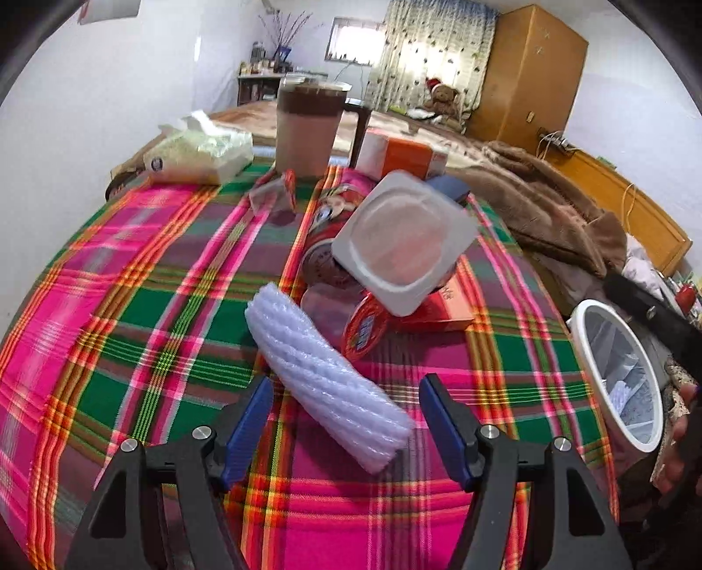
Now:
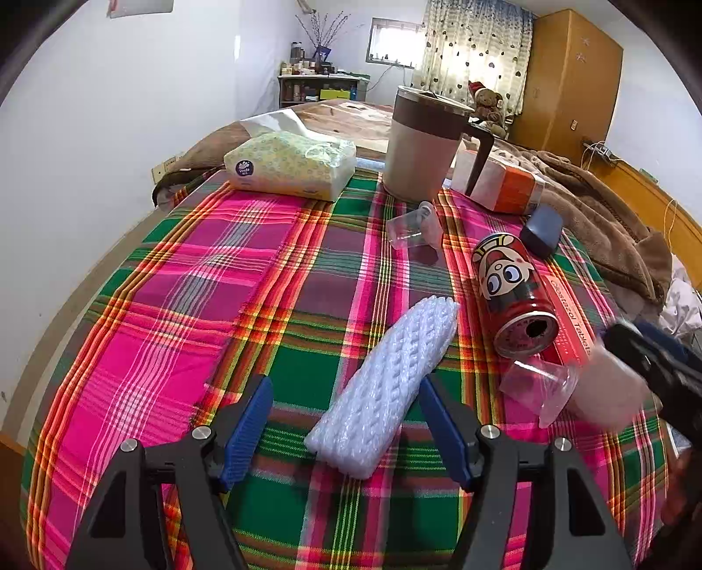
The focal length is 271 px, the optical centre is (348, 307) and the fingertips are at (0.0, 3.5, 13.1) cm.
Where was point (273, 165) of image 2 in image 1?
[175, 160]
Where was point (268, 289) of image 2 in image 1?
[145, 251]
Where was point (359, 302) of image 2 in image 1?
[205, 255]
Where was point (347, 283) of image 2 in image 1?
[201, 243]
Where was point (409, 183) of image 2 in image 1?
[293, 163]
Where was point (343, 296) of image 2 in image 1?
[194, 252]
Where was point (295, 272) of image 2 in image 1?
[168, 238]
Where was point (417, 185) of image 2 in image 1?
[301, 164]
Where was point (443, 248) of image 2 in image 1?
[305, 213]
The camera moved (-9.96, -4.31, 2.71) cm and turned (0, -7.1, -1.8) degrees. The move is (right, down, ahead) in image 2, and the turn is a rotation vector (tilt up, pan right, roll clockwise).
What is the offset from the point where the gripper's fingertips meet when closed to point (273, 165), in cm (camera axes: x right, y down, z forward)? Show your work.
In image 1: (175, 160)
Lens distortion: too large to triangulate
Depth by eye ≈ 25.0 cm
Right of the camera ≈ -8.0 cm
Down from the camera ≈ -15.1 cm
From the fingertips = (right, down, depth) - fingertips = (-8.0, -15.1, 25.0) - (0.0, 3.5, 13.1) = (-8.0, -18.6, 11.9) cm
Would the fingertips close on that exact spot? no
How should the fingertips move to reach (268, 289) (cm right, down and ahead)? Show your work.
In image 1: (145, 251)
Lens distortion: too large to triangulate
Depth by eye ≈ 18.3 cm
Right of the camera ≈ -5.6 cm
Down from the camera ≈ -1.3 cm
From the fingertips = (right, down, depth) - fingertips = (-5.6, -1.3, 18.3) - (0.0, 3.5, 13.1) = (-5.6, -4.8, 5.2) cm
Would the fingertips close on that exact spot? no
